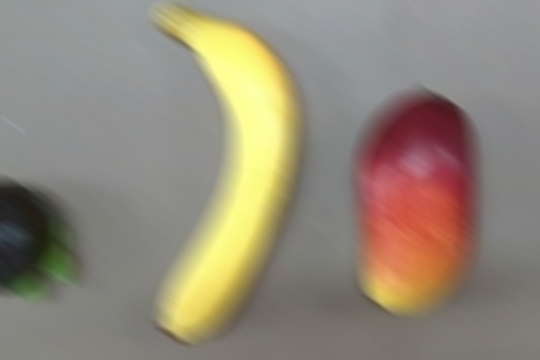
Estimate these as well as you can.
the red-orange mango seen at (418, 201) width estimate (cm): 6.2
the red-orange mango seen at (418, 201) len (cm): 11.7
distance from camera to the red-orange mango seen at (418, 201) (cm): 47.0
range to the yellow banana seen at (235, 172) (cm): 49.3
